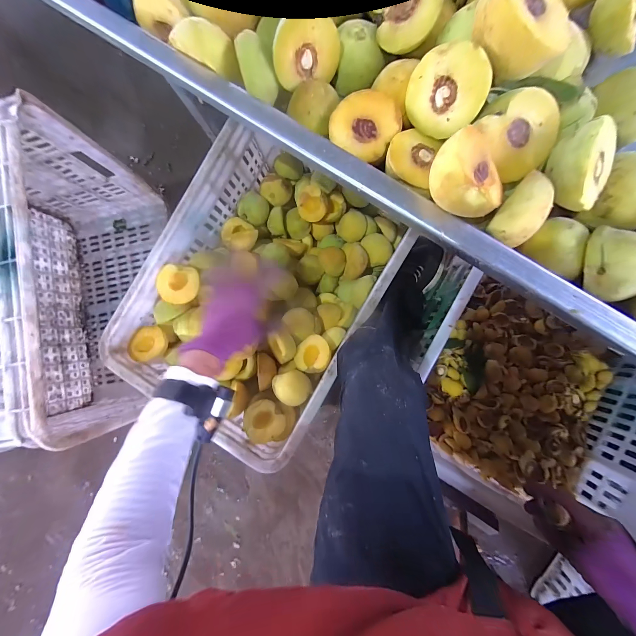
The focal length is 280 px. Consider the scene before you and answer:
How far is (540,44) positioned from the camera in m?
0.193

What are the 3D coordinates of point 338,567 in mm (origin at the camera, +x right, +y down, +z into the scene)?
(21, 255, 283)

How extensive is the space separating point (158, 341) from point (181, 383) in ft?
0.748

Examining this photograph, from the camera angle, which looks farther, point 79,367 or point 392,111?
point 79,367

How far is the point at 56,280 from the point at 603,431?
1.179 metres

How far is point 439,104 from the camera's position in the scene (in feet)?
0.771

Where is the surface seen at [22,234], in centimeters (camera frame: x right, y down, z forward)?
(-40.9, -11.6, 38.3)

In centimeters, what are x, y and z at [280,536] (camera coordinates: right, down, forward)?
(-9.2, 53.5, 68.0)

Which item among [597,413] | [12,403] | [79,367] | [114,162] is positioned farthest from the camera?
[79,367]

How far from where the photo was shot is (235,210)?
1.830 feet

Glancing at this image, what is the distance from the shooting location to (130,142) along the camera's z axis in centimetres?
192.1

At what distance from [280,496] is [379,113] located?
2.531ft

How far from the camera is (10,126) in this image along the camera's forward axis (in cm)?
39.5

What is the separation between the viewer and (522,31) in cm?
18.6

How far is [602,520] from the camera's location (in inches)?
12.38

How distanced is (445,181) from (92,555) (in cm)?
37.5

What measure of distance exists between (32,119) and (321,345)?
590 millimetres

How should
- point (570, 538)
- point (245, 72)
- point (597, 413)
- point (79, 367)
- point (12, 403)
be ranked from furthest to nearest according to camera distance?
point (79, 367)
point (597, 413)
point (12, 403)
point (570, 538)
point (245, 72)

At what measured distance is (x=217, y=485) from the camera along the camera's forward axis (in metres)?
0.691

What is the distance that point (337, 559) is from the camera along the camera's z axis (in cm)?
28.5

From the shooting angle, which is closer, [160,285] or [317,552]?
[317,552]

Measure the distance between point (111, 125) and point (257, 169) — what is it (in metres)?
1.970
